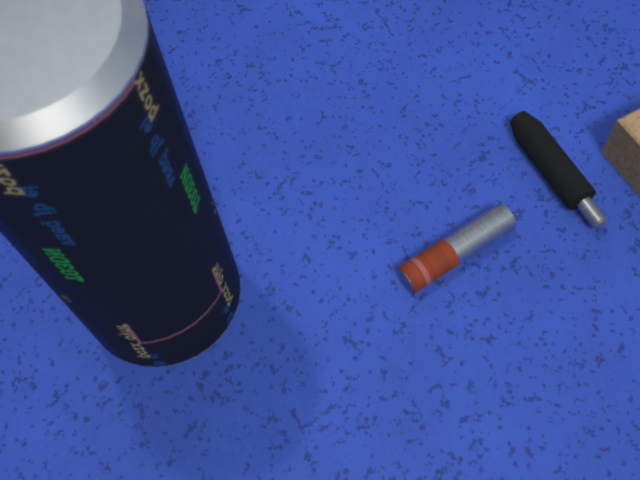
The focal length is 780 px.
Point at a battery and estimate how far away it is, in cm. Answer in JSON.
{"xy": [456, 248], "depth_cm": 26.2}
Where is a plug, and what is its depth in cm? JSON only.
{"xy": [556, 167], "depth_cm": 27.4}
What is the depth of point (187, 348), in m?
0.247
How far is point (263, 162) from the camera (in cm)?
29.4
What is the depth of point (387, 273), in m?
0.270
